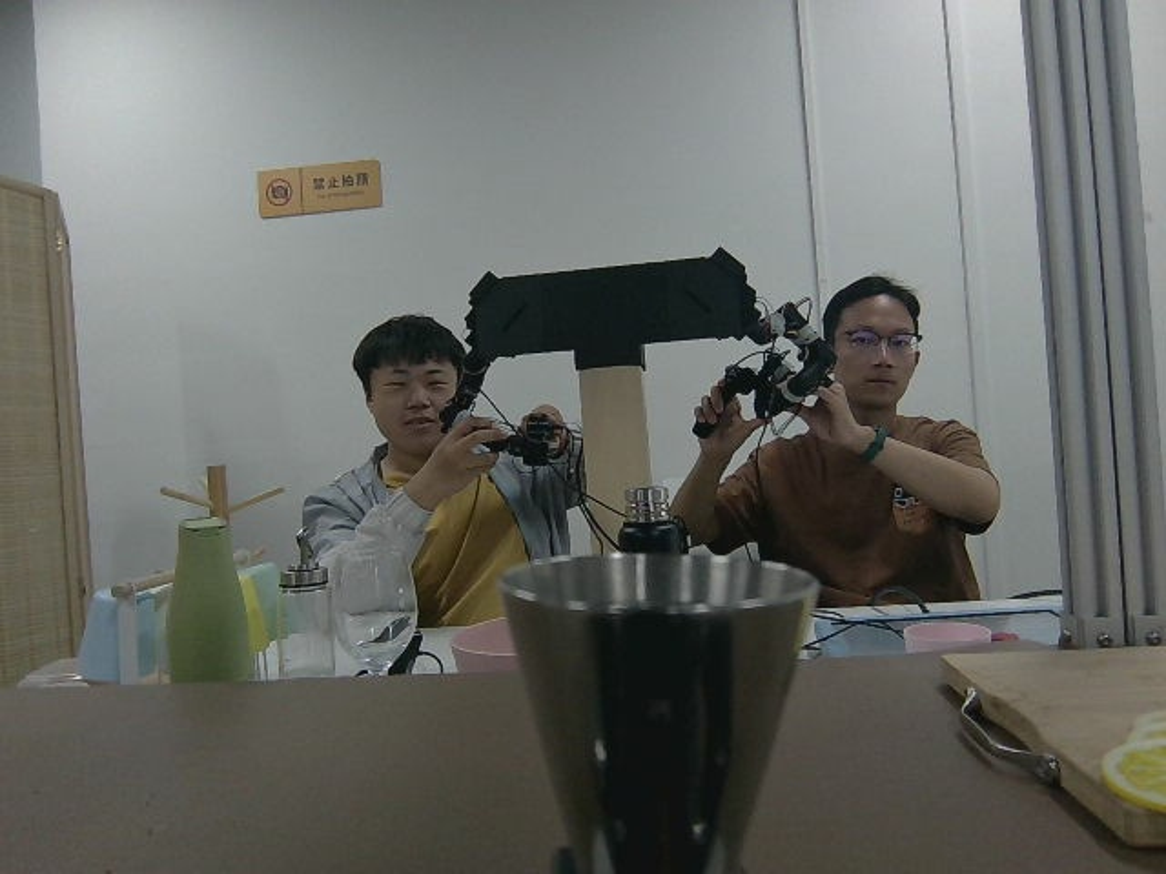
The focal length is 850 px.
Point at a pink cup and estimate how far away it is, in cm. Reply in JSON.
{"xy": [924, 636], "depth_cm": 80.4}
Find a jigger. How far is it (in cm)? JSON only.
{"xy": [658, 660], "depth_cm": 19.3}
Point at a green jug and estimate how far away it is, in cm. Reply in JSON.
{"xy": [208, 641], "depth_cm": 76.8}
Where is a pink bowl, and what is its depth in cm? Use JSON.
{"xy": [492, 636], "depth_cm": 89.9}
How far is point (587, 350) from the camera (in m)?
1.28
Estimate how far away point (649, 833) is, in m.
0.20
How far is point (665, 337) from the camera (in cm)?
126.4
